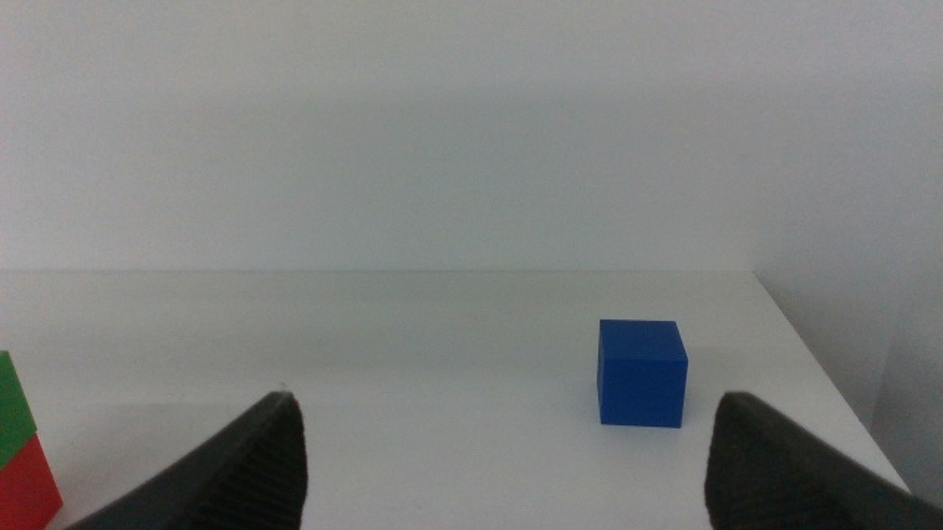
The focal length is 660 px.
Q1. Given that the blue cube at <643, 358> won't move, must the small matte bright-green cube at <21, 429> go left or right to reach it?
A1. Right

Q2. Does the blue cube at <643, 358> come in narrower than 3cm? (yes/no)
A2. No

